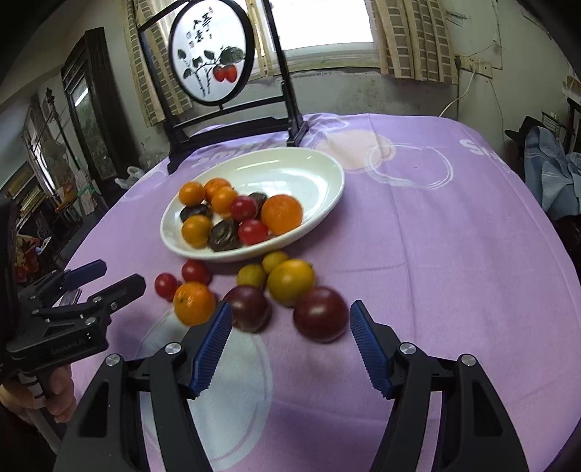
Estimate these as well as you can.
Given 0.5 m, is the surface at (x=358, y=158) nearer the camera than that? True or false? true
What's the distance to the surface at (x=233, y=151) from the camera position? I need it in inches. Looks like 18.6 in.
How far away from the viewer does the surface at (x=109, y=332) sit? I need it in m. Around 0.196 m.
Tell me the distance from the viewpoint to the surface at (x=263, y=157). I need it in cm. It's 36.4 cm away.
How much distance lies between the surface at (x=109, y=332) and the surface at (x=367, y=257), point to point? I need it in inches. Straight line: 12.5 in.
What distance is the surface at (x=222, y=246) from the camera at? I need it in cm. 22.2 cm from the camera.
